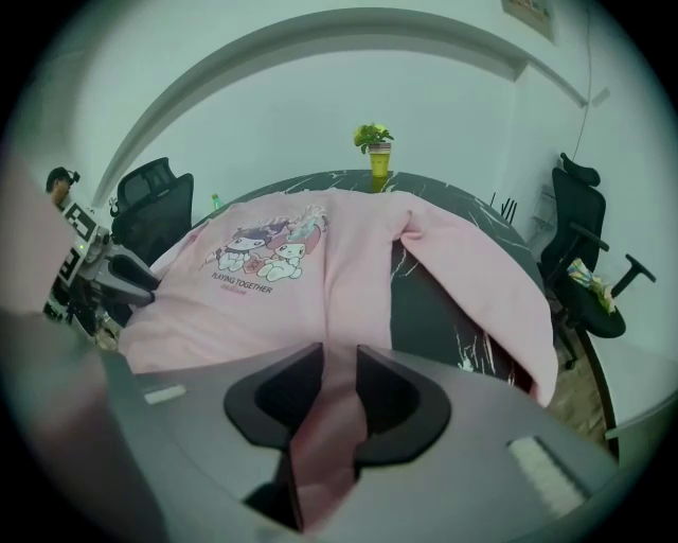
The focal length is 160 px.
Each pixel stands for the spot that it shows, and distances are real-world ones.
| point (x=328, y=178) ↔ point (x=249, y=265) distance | 44.5 cm |
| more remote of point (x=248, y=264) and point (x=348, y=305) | point (x=248, y=264) |
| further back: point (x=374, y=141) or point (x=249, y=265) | point (x=374, y=141) |
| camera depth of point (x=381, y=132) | 37.6 cm |
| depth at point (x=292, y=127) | 66.1 cm |
